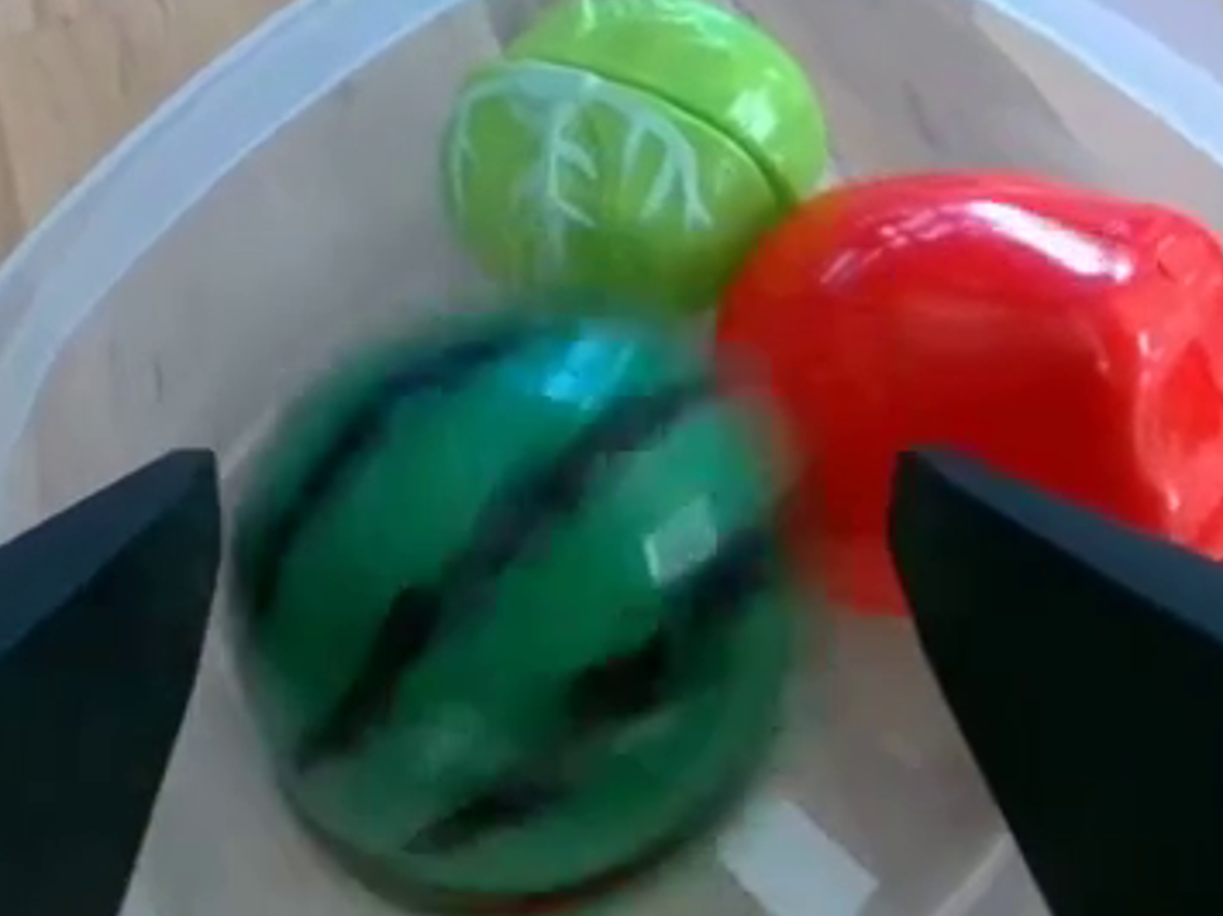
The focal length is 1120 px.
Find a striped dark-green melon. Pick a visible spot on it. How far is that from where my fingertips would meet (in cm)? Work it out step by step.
Where the fingertips would meet: at (574, 495), depth ~ 10.9 cm
Striped dark-green melon: at (515, 631), depth ~ 9.5 cm
Ahead = object depth - fingertip depth = 9.5 - 10.9 = -1.4 cm
Right of the fingertips ~ -0.6 cm
Down from the fingertips ~ 0.9 cm
Total distance = sqrt(ahead**2 + right**2 + down**2) = sqrt((-1.4)**2 + (-0.6)**2 + 0.9**2) = 1.8 cm
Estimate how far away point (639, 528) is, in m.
0.10
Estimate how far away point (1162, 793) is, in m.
0.07
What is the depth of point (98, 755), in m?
0.08
